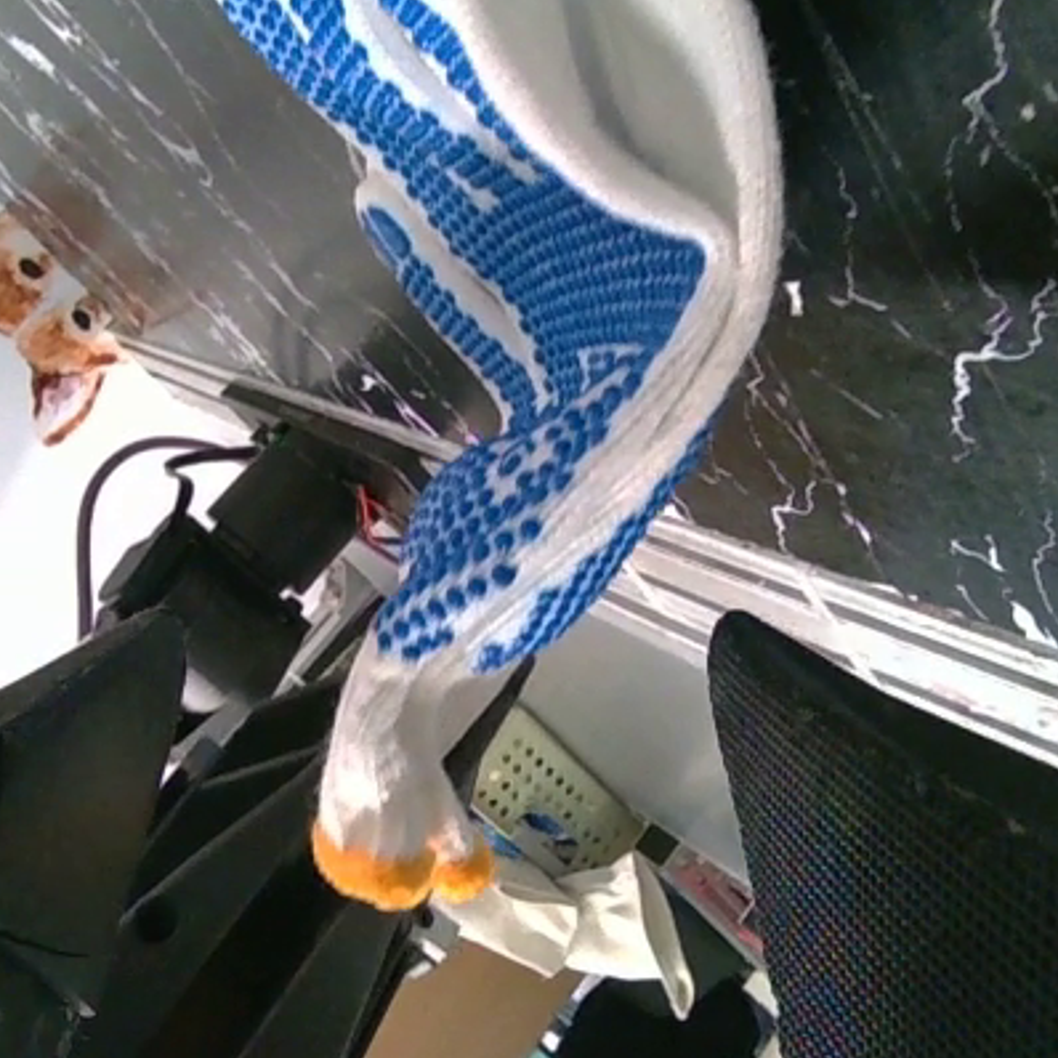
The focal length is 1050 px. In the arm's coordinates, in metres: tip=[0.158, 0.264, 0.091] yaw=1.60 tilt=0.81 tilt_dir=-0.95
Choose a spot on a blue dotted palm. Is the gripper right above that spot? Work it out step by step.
Blue dotted palm: pixel (548, 291)
Spot straight below the gripper: (447, 632)
Error right in the image ~ -0.027 m (measured in the arm's xy plane; from this camera angle, the point appears right of the landing spot)
Error up in the image ~ -0.012 m (measured in the arm's xy plane; from this camera angle, the point appears above the landing spot)
Image right, in the arm's axes = (cos(yaw), sin(yaw)) = (cos(1.60), sin(1.60)) = (-0.029, 1.000)
Image up, in the arm's axes = (-sin(yaw), cos(yaw)) = (-1.000, -0.029)
Move = error right * image right + error up * image up = -0.027 * (-0.029, 1.000) + (-0.012) * (-1.000, -0.029) = (0.013, -0.027) m
New position = tip + move = (0.158, 0.264) + (0.013, -0.027) = (0.171, 0.237) m
Distance to move = sqrt(0.013**2 + (-0.027)**2) = 0.030 m
Lined up (within 0.02 m)? 0.030 >= 0.02, so no
